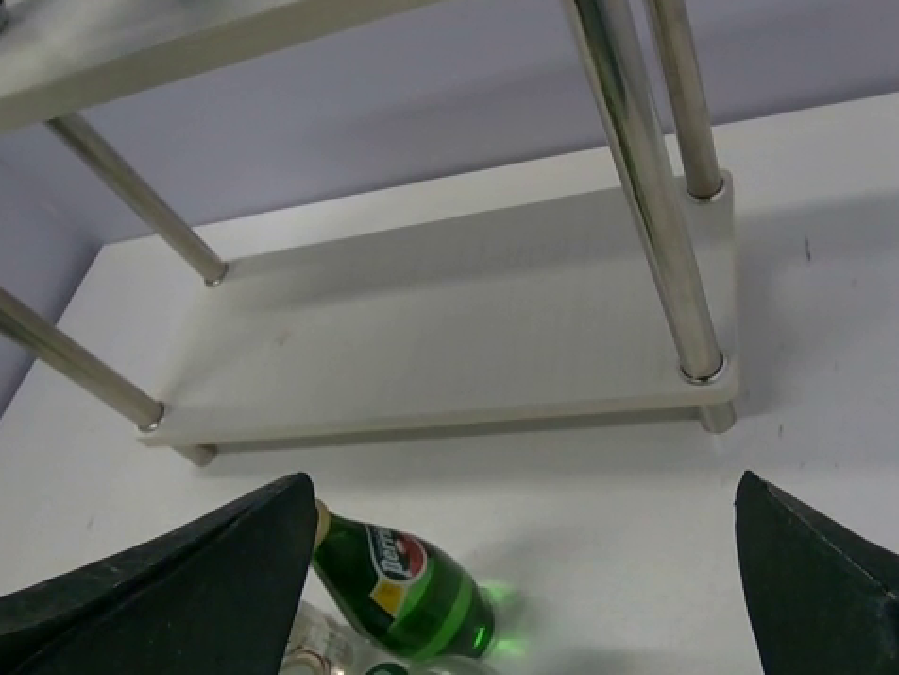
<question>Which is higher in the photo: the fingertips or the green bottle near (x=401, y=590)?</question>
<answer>The fingertips are higher in the photo.</answer>
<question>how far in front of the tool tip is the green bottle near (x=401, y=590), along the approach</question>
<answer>About 0.097 meters along the axis.</answer>
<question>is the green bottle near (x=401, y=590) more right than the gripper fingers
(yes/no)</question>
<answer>No</answer>
